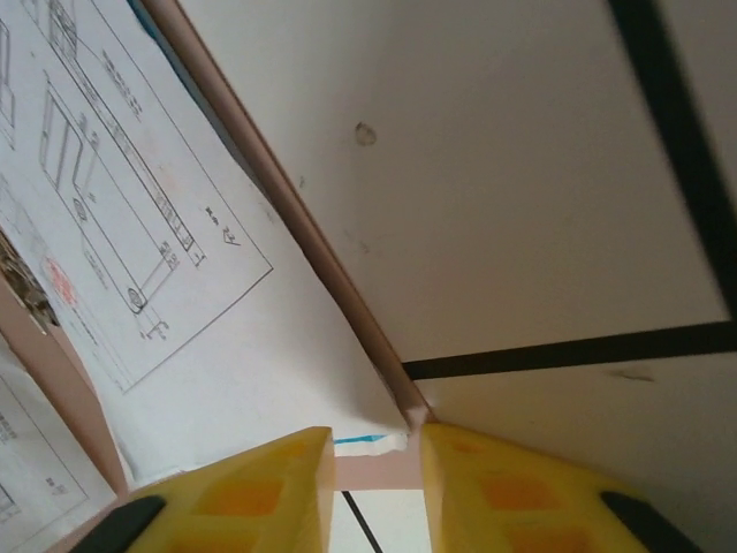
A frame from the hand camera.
extra depth of the spot at pixel (350, 536) over the teal sheet at (359, 439) - 1 in.
distance camera to the spot at pixel (358, 156) - 3 in.
farther one between the spot at pixel (348, 36) and the spot at pixel (180, 194) - The spot at pixel (180, 194).
the spot at pixel (346, 184) distance from viewpoint - 3 in.
